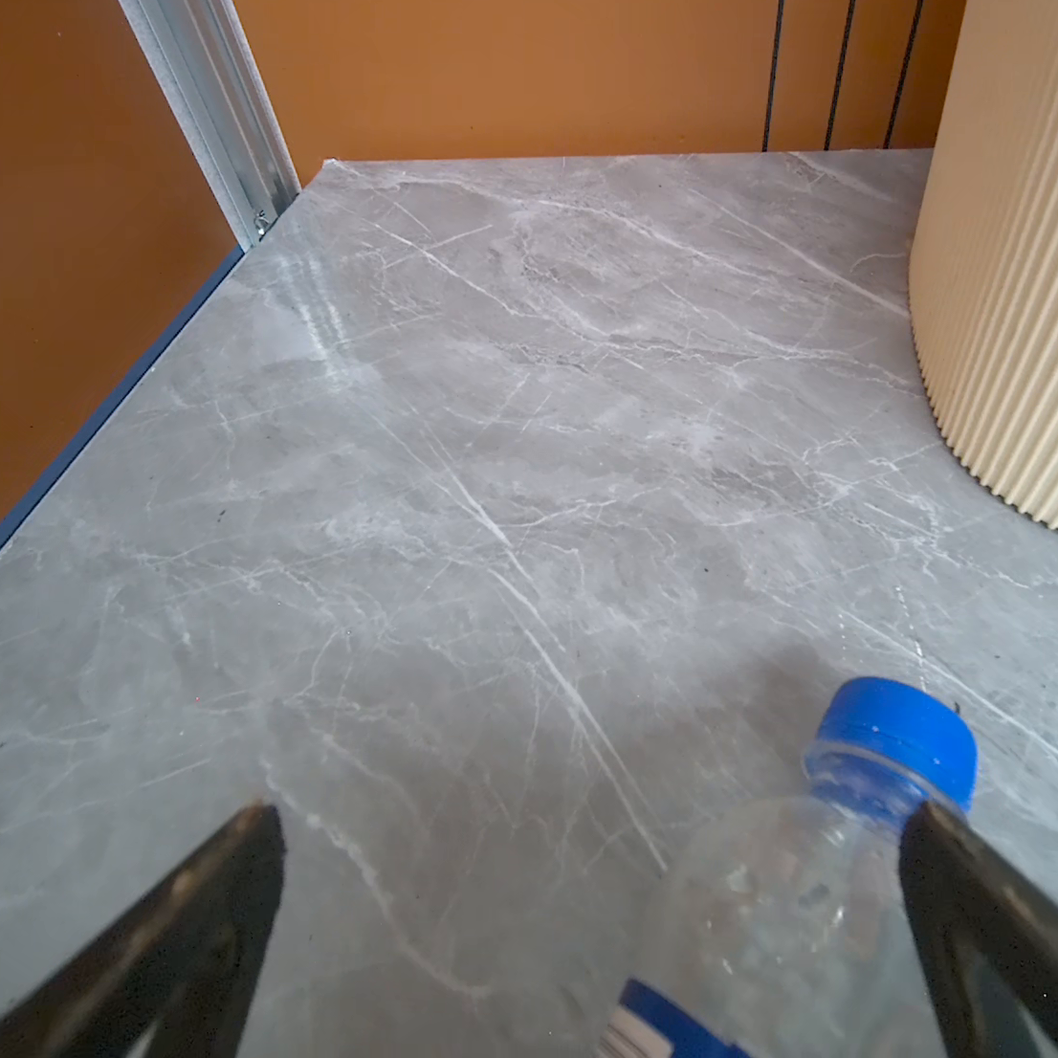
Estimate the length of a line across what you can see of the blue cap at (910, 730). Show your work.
Physical span ≈ 1.5 cm
Endpoints: (896, 762), (928, 695)
Apparent span = √((928 - 896)² + (762 - 695)²) = 74 px
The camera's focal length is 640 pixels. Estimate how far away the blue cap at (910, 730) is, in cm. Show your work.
Distance from the camera = focal length · physical span / apparent span = 640 · 1.5 / 74 = 13.0 cm
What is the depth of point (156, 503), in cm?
24.5
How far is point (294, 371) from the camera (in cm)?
29.0
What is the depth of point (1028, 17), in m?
0.172
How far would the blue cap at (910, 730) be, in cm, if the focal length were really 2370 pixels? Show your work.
Distance from the camera = focal length · physical span / apparent span = 2370 · 1.5 / 74 = 48.0 cm
